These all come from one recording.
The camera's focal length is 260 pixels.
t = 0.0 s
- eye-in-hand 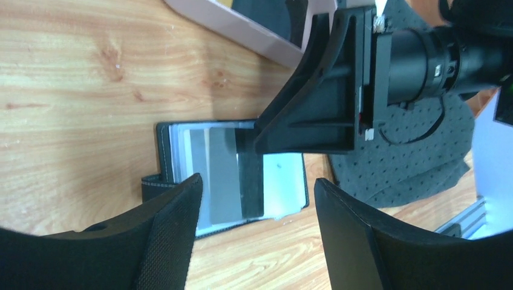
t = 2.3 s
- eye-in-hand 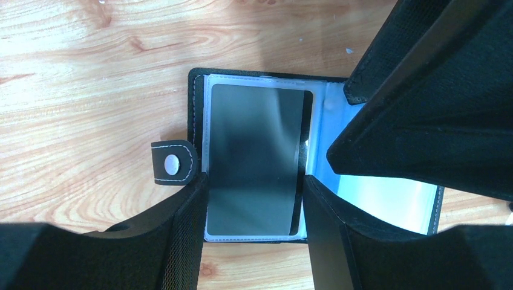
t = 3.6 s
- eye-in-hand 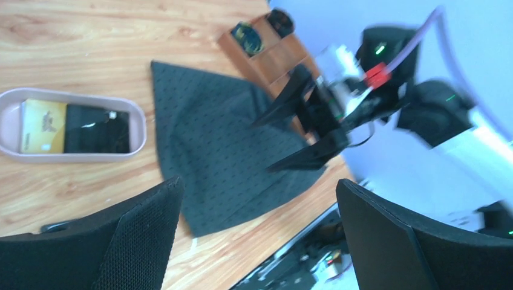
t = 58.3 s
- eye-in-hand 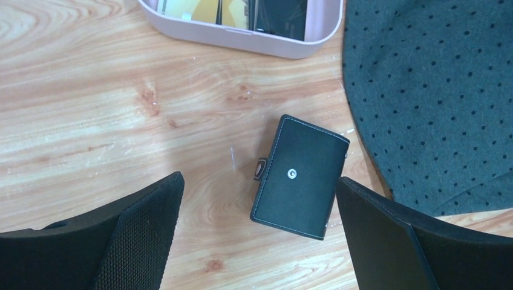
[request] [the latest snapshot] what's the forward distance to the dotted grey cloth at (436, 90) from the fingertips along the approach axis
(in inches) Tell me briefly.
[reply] 5.6 inches from the fingertips.
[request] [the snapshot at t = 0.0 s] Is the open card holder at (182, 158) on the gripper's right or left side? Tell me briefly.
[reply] For the open card holder at (182, 158), it's left.
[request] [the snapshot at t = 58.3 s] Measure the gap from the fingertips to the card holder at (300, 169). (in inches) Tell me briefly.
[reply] 4.1 inches from the fingertips.
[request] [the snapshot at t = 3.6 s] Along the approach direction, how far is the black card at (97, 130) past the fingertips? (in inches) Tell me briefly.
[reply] 8.2 inches forward.
